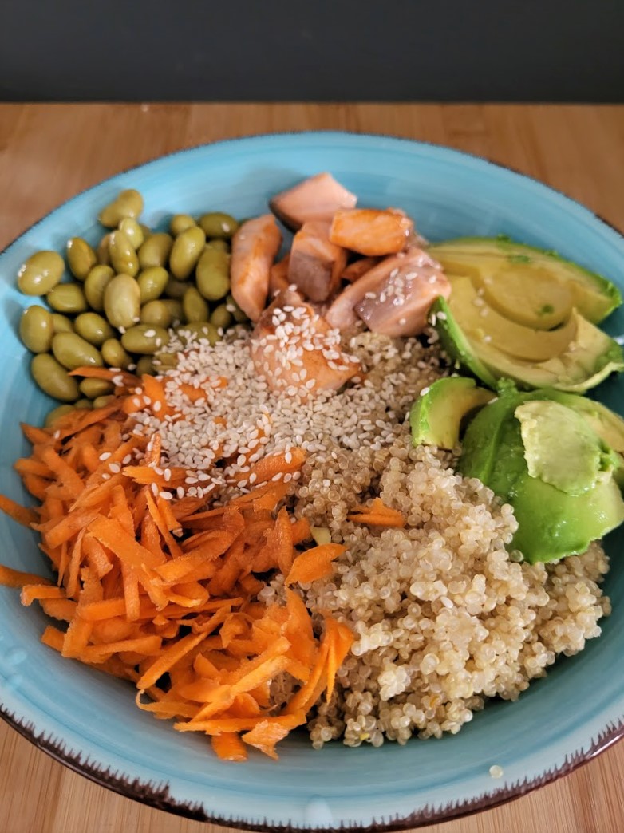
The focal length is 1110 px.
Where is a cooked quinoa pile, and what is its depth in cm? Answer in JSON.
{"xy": [389, 576], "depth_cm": 27.4}
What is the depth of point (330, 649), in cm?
26.7
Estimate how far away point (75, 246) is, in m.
0.346
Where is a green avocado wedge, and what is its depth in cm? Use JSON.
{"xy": [528, 282], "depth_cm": 34.3}
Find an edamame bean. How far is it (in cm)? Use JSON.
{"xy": [213, 274], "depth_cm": 34.9}
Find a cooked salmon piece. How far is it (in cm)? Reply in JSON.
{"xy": [392, 294], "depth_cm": 33.4}
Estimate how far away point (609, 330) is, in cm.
33.8
